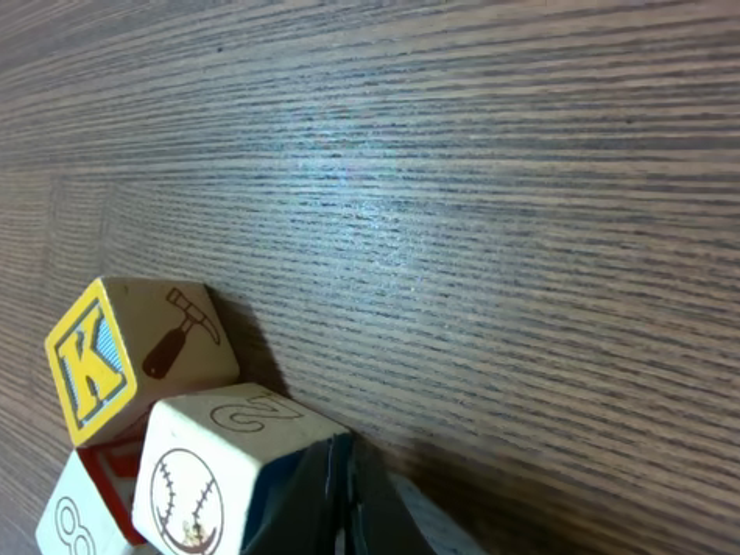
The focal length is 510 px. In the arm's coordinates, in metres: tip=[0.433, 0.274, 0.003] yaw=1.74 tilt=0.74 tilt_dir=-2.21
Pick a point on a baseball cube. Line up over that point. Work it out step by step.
Baseball cube: at (209, 466)
Spot straight below the gripper: (373, 449)
Gap right in the picture ≈ -0.017 m
Gap up in the picture ≈ 0.001 m
Picture right, in the arm's axes = (cos(yaw), sin(yaw)) = (cos(1.74), sin(1.74)) = (-0.168, 0.986)
Picture up, in the arm's axes = (-sin(yaw), cos(yaw)) = (-0.986, -0.168)
Move = gap right × picture right + gap up × picture up = -0.017 × (-0.168, 0.986) + 0.001 × (-0.986, -0.168) = (0.002, -0.017) m
Target = tip + move = (0.433, 0.274) + (0.002, -0.017) = (0.435, 0.257) m
Distance to move = √(0.002² + (-0.017)²) = 0.017 m
Lined up already (within 0.02 m)? 0.017 < 0.02, so yes
